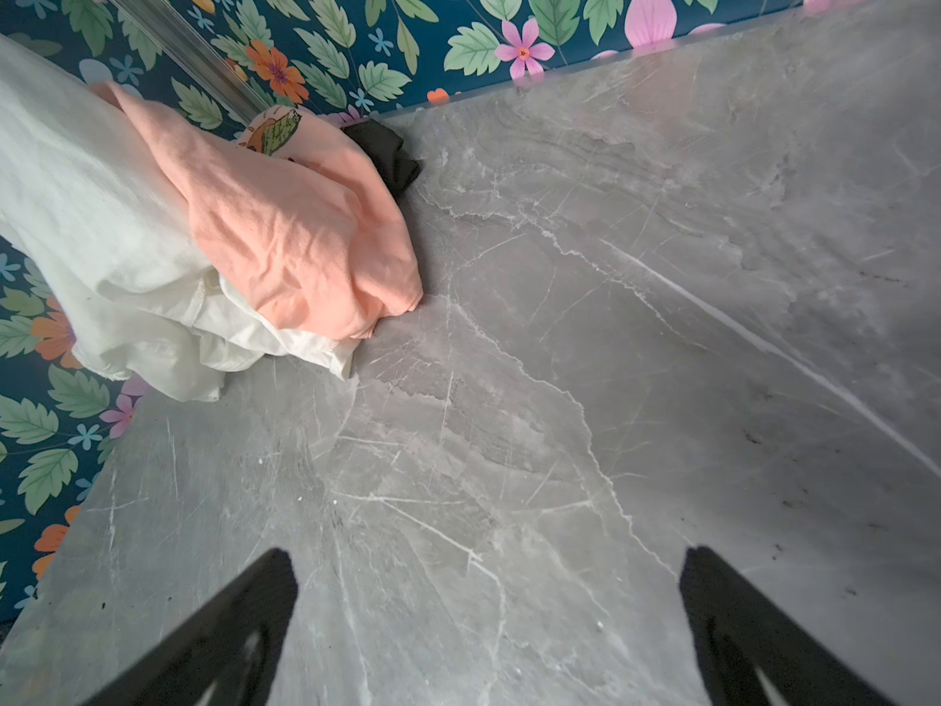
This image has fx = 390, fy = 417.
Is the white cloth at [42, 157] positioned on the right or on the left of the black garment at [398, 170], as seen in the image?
left
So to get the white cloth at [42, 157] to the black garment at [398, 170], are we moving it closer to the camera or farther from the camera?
farther
